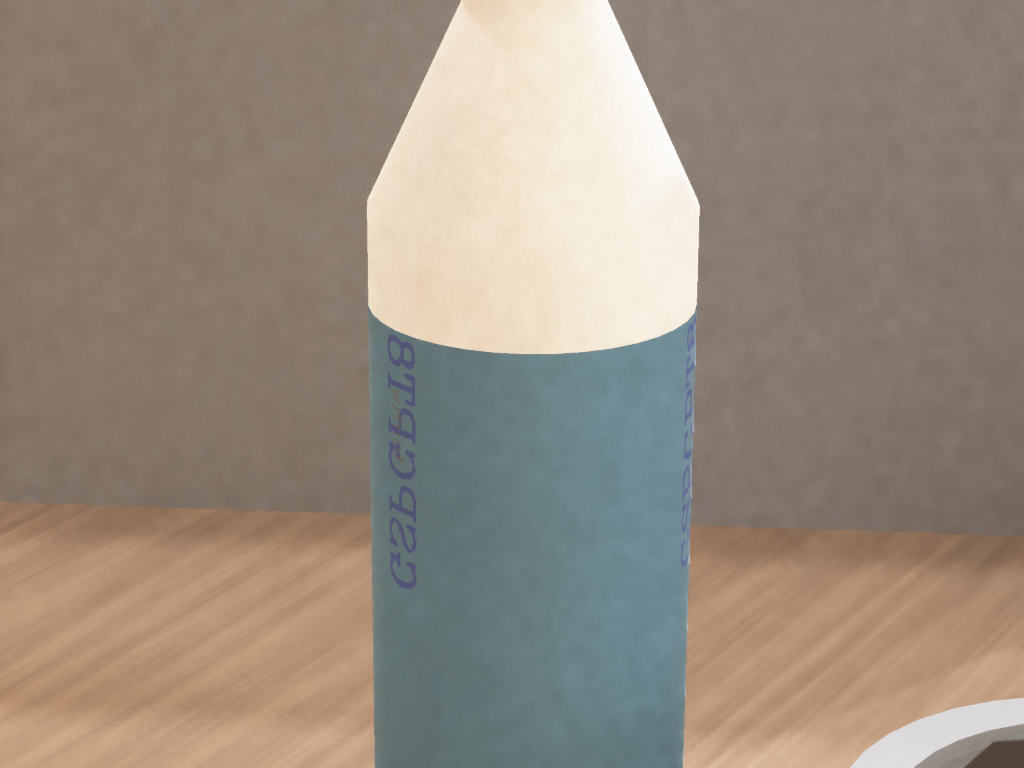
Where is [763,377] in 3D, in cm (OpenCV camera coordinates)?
(6.3, -0.2, 66.0)

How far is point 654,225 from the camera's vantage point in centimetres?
46.2

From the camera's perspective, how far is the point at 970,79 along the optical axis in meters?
0.631

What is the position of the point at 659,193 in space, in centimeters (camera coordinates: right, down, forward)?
(2.6, -3.4, 46.4)

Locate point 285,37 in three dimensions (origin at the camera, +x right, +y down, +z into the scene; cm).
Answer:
(-5.5, -8.4, 64.0)

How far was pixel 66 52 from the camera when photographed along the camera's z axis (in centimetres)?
64.5

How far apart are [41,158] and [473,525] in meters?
0.228

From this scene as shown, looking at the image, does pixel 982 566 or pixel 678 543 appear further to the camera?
pixel 982 566

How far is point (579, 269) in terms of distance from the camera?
45.5 centimetres

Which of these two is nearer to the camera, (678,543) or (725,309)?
(678,543)

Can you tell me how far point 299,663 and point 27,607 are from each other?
7.3 cm

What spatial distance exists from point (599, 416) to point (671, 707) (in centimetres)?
6.8

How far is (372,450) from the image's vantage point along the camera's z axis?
49.1cm

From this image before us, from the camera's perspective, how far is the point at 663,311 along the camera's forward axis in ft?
1.536

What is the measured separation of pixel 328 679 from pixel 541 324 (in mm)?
161

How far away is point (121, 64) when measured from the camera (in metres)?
0.645

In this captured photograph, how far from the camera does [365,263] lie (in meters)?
0.658

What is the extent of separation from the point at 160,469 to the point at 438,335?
234mm

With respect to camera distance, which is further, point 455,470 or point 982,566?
point 982,566

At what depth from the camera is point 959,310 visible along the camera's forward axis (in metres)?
0.651

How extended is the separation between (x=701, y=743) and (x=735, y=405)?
12.4 cm
